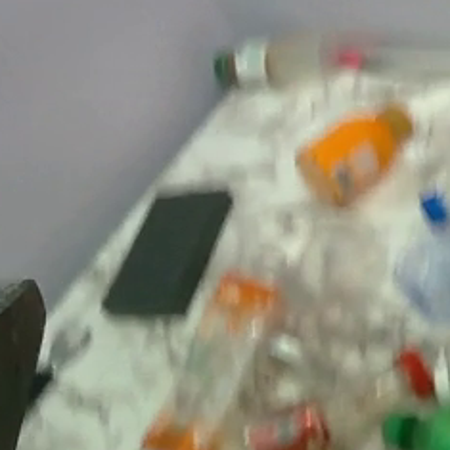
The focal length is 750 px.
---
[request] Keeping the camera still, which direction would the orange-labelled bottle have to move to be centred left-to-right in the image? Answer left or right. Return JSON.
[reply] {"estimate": "left"}
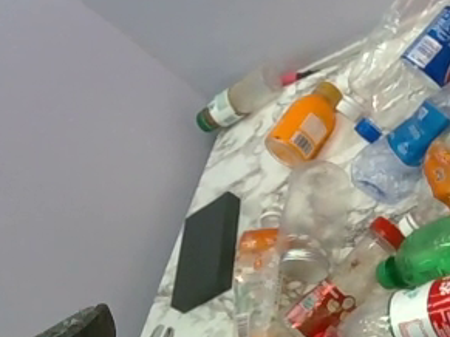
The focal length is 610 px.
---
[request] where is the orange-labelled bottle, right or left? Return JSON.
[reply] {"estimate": "right"}
